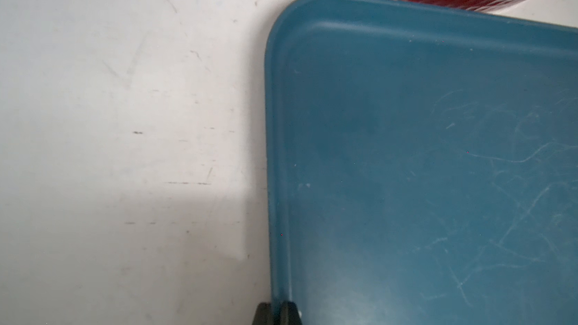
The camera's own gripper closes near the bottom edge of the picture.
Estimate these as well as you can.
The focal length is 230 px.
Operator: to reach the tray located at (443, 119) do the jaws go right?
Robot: yes
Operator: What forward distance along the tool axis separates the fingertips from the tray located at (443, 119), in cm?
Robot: It's 5.8 centimetres.
